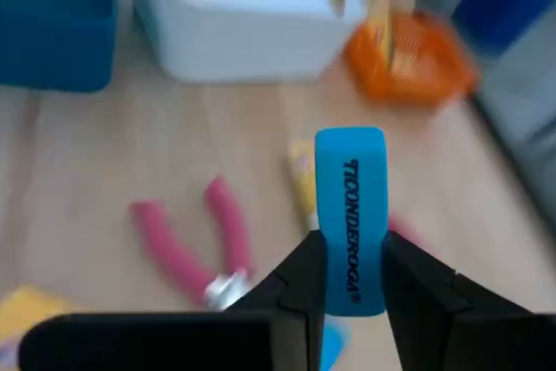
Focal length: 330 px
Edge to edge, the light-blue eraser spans 0.8 inches.
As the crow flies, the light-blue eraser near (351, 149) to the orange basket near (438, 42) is 17.3 inches.
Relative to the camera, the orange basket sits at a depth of 18.0 inches.
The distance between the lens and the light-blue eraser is 3.6 inches.
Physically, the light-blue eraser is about 2.2 inches in length.
